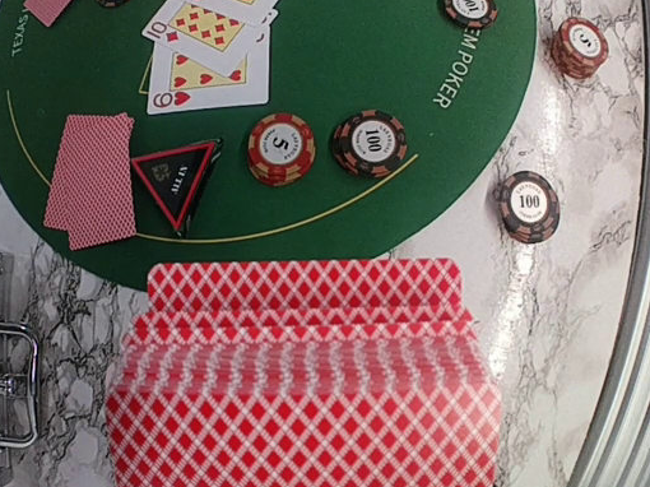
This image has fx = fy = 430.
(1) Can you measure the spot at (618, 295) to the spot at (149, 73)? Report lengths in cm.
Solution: Just about 37.0 cm.
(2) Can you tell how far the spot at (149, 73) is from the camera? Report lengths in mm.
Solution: The camera is 279 mm from the spot at (149, 73).
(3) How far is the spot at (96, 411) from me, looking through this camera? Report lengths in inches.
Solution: Estimated at 10.6 in.
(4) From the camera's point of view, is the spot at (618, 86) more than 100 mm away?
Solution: yes
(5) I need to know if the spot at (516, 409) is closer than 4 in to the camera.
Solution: no
